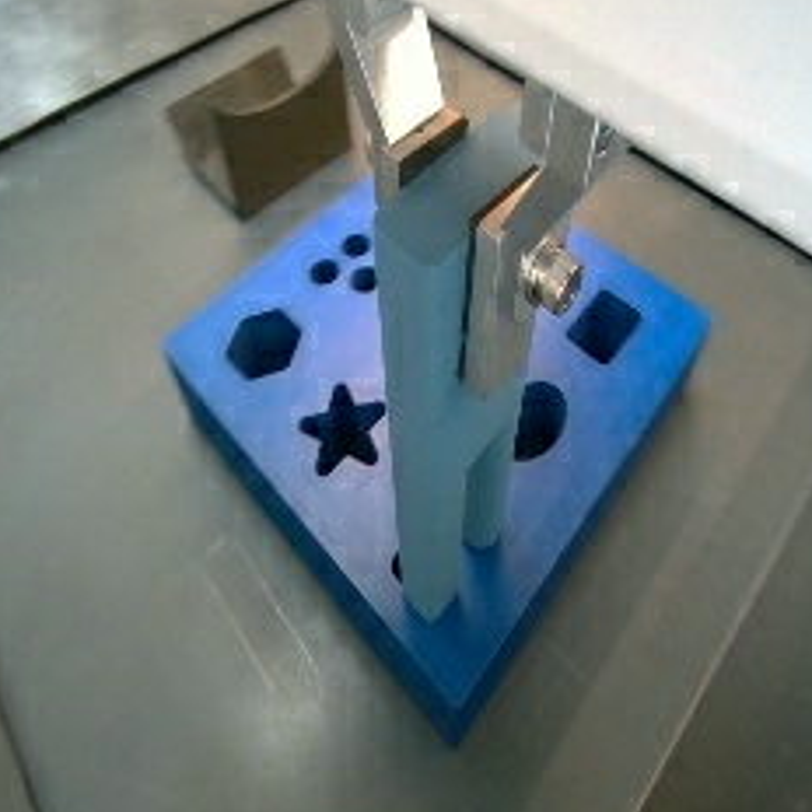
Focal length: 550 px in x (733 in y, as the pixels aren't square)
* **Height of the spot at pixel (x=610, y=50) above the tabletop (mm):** 241
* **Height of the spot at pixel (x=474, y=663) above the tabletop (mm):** 49
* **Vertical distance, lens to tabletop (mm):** 277
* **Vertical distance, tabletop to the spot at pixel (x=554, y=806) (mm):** 0
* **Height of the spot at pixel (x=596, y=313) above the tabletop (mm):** 38
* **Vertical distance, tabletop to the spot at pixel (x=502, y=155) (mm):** 201
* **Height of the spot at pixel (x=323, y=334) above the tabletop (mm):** 50
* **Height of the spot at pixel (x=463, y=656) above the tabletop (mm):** 49
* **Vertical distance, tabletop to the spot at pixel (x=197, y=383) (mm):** 50
